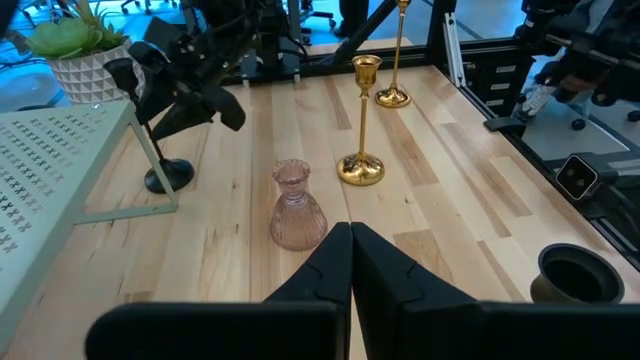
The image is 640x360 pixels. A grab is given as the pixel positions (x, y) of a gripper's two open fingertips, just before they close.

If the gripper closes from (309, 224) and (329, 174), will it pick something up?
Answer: No

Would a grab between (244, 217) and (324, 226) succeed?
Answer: No

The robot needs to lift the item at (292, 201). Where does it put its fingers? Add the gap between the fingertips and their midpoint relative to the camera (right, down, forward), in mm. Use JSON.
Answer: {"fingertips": [[267, 193], [317, 197]], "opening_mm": 54, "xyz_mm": [-32, 14, 349]}

